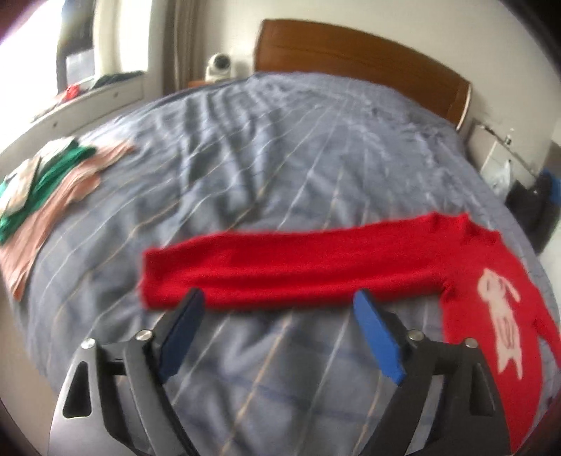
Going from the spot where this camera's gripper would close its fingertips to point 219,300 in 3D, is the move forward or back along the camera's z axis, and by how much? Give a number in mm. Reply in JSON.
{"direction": "forward", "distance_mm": 33}

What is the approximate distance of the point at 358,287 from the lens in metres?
0.18

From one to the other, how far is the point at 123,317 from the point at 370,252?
0.841 ft

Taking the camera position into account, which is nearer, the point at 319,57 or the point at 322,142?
the point at 322,142

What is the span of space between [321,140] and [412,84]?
1.40 metres

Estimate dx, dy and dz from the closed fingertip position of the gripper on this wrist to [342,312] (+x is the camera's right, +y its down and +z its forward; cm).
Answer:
(5.6, 3.5, 4.4)

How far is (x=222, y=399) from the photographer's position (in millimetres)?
117

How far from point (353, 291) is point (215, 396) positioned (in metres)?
0.14

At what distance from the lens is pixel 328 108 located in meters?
0.73

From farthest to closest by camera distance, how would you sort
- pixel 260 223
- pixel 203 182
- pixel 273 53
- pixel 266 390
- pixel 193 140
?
pixel 273 53 > pixel 193 140 > pixel 203 182 > pixel 260 223 > pixel 266 390

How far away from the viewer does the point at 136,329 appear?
0.14 meters

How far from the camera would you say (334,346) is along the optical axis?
0.15 m

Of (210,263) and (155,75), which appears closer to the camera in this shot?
(210,263)

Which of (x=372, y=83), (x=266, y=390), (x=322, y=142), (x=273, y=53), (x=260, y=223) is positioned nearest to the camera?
(x=266, y=390)

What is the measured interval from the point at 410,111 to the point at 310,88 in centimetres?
62.4

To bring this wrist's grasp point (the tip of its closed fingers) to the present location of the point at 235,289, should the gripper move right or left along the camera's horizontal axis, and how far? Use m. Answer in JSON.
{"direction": "left", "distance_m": 0.035}

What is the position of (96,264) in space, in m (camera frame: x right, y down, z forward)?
(-0.188, 0.034, 0.164)

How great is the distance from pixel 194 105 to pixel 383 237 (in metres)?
0.58

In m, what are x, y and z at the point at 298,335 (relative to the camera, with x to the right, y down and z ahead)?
(0.016, 0.081, 0.157)

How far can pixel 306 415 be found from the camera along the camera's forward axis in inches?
4.50

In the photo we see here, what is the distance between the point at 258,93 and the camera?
2.454 ft

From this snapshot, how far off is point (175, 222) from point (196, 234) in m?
0.03

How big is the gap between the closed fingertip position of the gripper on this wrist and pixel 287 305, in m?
0.05

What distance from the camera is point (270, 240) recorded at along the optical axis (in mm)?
217

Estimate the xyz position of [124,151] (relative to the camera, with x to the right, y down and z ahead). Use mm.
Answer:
(-290, -153, 312)

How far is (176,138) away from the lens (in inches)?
14.55

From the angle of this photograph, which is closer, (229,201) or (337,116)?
(229,201)
